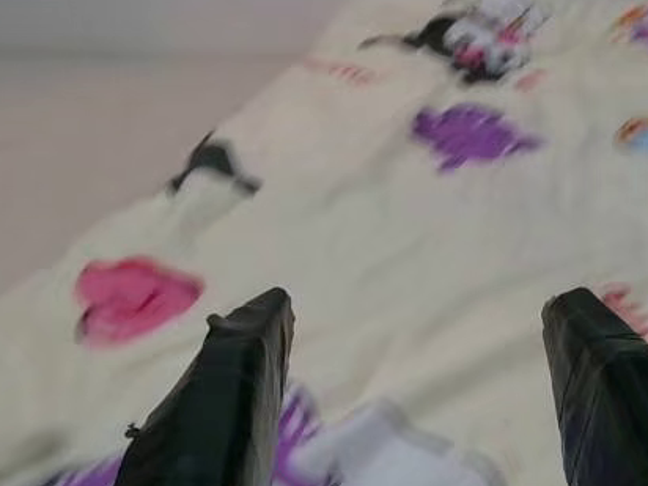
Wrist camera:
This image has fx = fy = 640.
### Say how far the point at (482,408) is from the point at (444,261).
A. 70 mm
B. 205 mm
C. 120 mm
C. 120 mm

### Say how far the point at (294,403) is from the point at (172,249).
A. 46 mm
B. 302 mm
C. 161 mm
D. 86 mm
C. 161 mm

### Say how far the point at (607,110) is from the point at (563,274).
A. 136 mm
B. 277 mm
B. 277 mm

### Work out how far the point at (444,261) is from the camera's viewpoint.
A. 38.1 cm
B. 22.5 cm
A. 38.1 cm

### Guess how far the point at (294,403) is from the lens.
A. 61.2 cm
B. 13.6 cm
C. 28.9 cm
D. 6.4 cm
C. 28.9 cm

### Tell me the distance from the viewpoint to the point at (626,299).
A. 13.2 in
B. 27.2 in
A. 13.2 in

